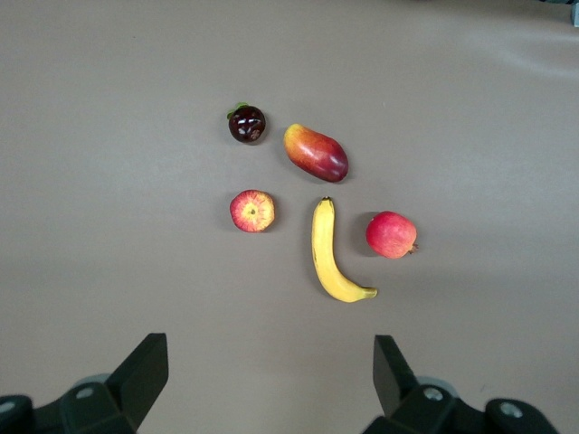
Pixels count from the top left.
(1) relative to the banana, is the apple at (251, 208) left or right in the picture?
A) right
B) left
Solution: B) left
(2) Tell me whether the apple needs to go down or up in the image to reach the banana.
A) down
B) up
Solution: A) down
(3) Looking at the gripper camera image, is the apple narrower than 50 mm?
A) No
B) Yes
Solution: A) No
